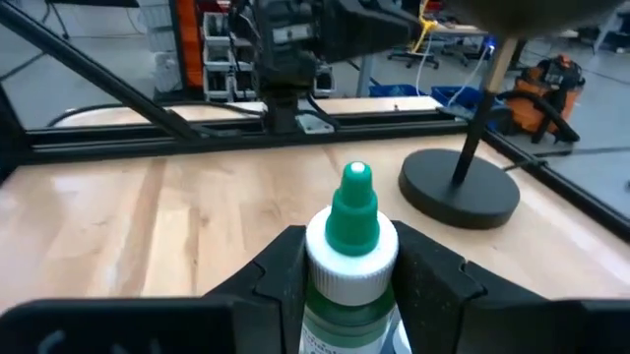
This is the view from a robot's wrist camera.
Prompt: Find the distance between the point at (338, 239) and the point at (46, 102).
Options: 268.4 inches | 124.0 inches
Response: 124.0 inches

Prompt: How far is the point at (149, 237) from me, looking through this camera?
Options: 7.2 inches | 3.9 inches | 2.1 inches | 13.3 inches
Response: 13.3 inches

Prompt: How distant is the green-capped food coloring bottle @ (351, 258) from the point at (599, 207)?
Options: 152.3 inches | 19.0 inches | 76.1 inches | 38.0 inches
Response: 19.0 inches

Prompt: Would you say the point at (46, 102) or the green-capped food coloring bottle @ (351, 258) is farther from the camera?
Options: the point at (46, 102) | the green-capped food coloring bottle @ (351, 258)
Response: the point at (46, 102)

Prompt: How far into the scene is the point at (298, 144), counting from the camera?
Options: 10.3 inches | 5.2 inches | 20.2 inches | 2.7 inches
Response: 20.2 inches

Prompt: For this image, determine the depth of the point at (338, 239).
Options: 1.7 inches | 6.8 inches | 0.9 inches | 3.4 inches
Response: 3.4 inches

